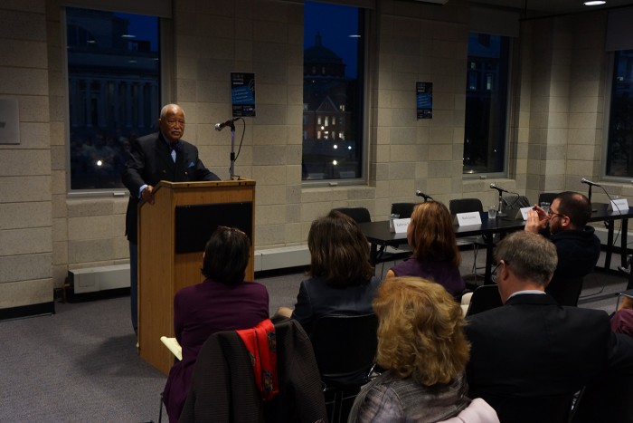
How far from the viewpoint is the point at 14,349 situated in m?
4.83

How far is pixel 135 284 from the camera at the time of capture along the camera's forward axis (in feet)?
16.0

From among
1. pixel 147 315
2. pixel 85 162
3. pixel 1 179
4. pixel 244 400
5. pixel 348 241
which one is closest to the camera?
pixel 244 400

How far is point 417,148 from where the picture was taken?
834cm

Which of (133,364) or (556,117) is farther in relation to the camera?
(556,117)

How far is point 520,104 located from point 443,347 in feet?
27.2

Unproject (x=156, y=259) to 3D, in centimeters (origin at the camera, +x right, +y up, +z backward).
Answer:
(-100, -30, -429)

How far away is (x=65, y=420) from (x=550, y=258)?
2727 mm

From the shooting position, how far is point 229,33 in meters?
6.78

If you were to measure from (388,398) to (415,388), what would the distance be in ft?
0.25

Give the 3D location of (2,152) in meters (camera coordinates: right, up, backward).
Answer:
(-2.41, 0.45, -5.27)

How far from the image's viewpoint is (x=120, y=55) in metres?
6.49

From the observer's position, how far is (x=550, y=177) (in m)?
9.39

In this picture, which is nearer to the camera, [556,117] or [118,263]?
[118,263]

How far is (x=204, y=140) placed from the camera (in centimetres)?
671

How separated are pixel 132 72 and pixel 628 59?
629cm

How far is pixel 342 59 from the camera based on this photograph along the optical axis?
7.99 m

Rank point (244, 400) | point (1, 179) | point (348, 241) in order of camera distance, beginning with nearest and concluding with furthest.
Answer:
1. point (244, 400)
2. point (348, 241)
3. point (1, 179)

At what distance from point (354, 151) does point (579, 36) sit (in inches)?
144

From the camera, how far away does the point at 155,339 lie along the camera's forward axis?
4414 millimetres

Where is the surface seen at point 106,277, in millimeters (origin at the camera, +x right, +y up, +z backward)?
(-1872, -588, -6125)

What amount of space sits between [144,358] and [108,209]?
2077 mm

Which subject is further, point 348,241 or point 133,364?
point 133,364
